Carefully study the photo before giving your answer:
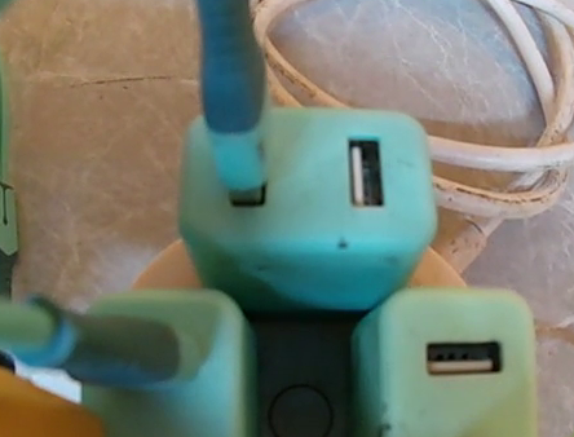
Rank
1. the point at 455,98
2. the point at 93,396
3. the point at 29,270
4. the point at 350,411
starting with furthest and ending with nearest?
the point at 455,98
the point at 29,270
the point at 350,411
the point at 93,396

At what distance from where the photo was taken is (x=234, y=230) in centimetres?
8.0

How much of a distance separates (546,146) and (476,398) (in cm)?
10.8

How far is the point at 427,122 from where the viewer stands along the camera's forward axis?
17.1 cm

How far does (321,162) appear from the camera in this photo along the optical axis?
0.084 metres

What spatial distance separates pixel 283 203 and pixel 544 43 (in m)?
0.160

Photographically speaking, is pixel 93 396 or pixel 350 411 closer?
pixel 93 396

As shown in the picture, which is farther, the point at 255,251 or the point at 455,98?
the point at 455,98

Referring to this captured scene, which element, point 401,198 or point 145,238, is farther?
point 145,238

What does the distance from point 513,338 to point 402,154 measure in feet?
0.109

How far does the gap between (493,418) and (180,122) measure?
13.0 cm

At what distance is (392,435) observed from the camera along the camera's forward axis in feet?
0.236

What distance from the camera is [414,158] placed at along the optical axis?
0.279 ft

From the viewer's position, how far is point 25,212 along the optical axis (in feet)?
0.520

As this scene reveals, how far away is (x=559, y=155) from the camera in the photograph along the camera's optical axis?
15.1 centimetres

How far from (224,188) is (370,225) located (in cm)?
2.3

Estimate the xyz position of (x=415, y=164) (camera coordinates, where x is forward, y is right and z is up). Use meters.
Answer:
(0.085, 0.020, 0.009)

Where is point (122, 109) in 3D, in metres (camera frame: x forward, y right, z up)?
(0.169, -0.053, 0.037)

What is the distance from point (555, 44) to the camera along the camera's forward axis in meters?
0.184

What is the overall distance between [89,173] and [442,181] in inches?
4.19

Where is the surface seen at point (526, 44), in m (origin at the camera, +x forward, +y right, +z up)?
(0.176, 0.086, 0.066)

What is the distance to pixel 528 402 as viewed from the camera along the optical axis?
72mm

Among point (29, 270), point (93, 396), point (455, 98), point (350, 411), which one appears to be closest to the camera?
point (93, 396)
